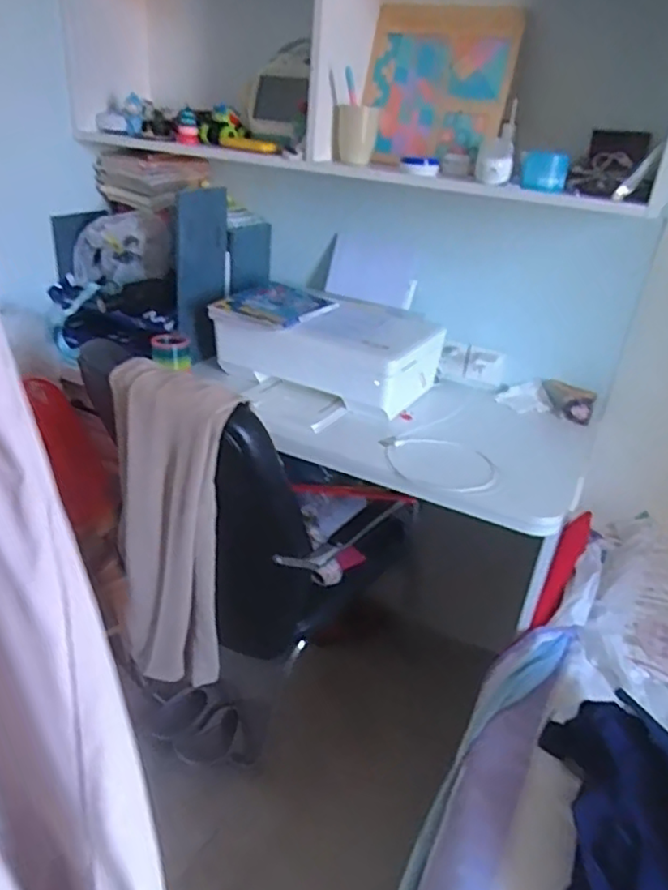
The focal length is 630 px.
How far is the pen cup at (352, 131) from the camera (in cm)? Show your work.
Endpoints: (356, 105), (356, 166)
Actual span ≈ 11.9 cm
Span in pixels = 166 - 105 = 61 px
Depth = focal length * actual span / span in pixels = 630 * 11.9 / 61 = 122.9 cm
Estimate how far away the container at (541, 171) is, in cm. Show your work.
Endpoints: (519, 171), (568, 171)
Actual span ≈ 8.4 cm
Span in pixels = 568 - 519 = 49 px
Depth = focal length * actual span / span in pixels = 630 * 8.4 / 49 = 108.0 cm
